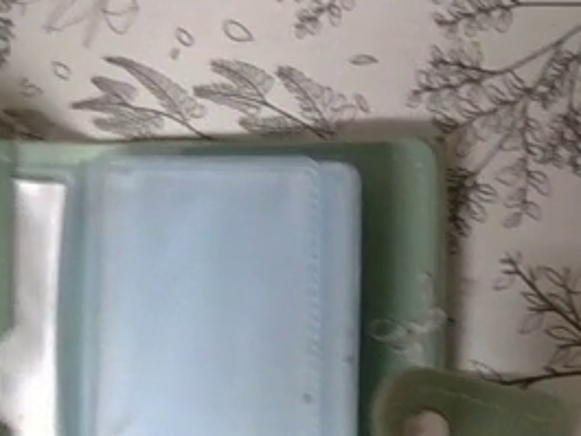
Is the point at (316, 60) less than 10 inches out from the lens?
Yes
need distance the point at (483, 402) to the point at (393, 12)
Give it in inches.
Approx. 2.8 inches
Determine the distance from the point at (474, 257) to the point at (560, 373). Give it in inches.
Approx. 1.0 inches
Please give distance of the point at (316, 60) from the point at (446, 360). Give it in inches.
Approx. 2.4 inches
